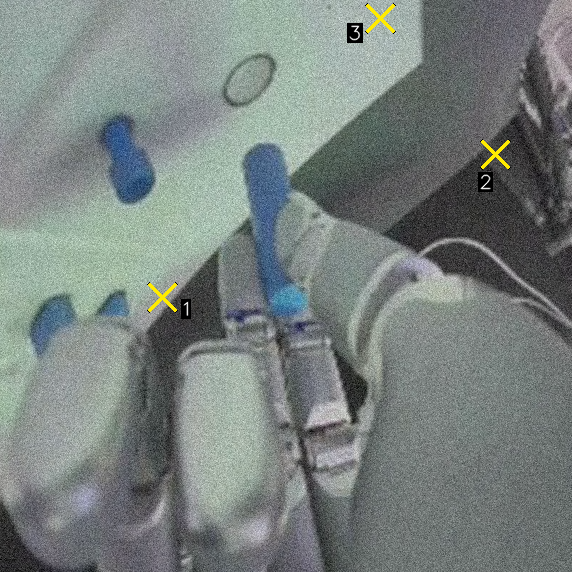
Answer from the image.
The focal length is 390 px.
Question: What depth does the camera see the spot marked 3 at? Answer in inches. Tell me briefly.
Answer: Estimated at 6.6 inches.

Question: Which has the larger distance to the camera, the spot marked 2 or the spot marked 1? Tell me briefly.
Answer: It would be the spot marked 2.

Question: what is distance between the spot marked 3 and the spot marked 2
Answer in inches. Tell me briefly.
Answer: Looks like 22.1 inches.

